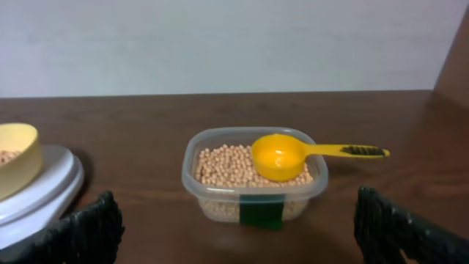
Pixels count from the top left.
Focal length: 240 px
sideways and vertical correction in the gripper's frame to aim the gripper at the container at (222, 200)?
To center the container at (222, 200) on the tool axis, the gripper moves 1.0 centimetres left and 8.8 centimetres down.
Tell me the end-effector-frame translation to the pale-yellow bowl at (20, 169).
Go 24.0 centimetres left, 7.9 centimetres down and 15.0 centimetres forward.
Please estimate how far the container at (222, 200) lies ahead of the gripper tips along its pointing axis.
Something like 11.2 centimetres.
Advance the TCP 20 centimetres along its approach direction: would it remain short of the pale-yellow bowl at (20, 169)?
No.
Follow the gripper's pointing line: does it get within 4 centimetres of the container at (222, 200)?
No.
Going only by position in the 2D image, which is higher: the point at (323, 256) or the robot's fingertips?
In the 2D image, the robot's fingertips appear higher than the point at (323, 256).
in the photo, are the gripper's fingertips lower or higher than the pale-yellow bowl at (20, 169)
In the photo, the gripper's fingertips appear lower than the pale-yellow bowl at (20, 169).
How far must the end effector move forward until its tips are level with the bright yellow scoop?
18.7 centimetres from the fingertips.
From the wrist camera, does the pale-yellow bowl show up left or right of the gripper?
Left, no doubt.
